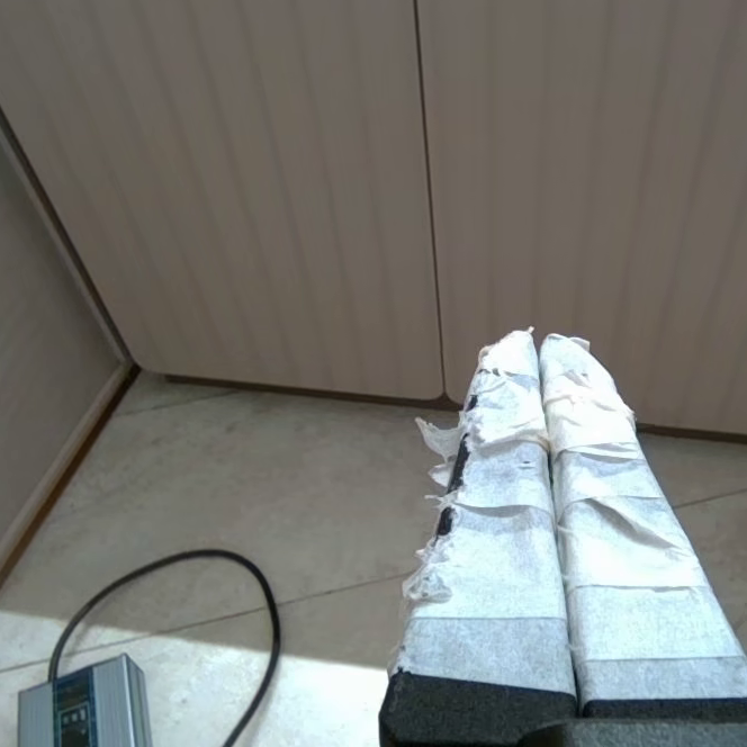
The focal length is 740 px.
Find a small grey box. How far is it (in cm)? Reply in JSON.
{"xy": [82, 712], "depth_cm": 70.9}
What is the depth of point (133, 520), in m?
0.913
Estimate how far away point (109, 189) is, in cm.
78.4
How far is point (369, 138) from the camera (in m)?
0.690
